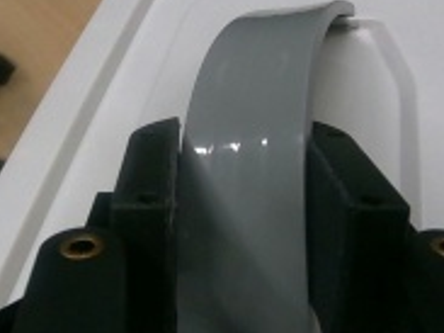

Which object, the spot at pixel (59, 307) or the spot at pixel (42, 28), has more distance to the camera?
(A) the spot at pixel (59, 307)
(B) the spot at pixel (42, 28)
(B)
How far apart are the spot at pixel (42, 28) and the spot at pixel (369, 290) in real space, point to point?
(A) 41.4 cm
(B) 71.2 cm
(A)
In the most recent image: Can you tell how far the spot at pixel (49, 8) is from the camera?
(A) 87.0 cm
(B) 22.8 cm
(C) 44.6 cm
(C)
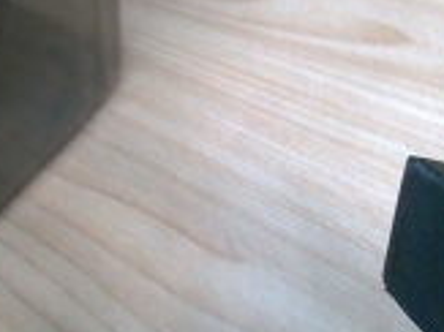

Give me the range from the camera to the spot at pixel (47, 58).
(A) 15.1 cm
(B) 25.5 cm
(A)
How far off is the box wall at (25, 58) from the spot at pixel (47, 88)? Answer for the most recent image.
1.4 cm.
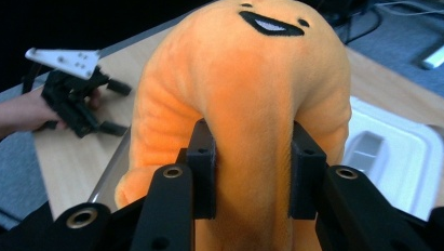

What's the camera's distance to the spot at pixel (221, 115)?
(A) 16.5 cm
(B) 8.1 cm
(B)
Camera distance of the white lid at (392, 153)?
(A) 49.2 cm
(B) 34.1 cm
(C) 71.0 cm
(B)
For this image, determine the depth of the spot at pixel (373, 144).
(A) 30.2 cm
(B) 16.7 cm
(A)
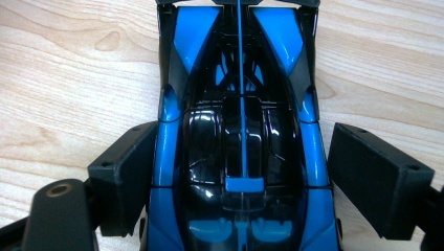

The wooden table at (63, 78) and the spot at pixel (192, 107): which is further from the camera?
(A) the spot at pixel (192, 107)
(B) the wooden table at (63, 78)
(B)
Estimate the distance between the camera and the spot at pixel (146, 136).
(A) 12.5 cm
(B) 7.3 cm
(B)
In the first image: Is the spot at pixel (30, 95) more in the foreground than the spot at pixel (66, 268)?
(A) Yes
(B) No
(B)
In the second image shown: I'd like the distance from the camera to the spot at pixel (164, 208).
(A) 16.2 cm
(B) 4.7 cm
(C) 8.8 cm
(A)
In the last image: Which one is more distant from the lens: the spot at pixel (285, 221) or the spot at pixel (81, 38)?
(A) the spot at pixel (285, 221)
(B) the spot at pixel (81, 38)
(B)
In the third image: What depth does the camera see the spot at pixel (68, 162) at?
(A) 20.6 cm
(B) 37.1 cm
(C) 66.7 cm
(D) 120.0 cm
(B)
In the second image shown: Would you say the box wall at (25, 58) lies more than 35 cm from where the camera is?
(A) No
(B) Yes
(A)
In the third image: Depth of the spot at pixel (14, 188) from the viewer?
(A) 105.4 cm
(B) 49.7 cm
(A)
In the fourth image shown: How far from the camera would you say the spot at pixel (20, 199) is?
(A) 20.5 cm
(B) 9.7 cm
(B)
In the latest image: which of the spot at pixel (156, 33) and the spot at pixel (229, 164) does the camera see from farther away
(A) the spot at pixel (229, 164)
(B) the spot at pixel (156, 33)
(B)
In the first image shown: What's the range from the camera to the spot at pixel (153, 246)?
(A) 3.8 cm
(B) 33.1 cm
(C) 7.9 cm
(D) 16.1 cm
(C)
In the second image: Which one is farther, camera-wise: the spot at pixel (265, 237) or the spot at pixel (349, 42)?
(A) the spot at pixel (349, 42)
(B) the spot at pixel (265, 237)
(A)
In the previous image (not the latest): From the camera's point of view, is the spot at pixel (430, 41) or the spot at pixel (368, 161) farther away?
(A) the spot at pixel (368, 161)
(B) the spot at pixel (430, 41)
(B)
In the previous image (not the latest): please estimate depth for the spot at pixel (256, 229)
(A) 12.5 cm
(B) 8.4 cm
(B)
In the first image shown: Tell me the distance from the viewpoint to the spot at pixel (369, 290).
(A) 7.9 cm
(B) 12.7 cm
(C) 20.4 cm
(A)
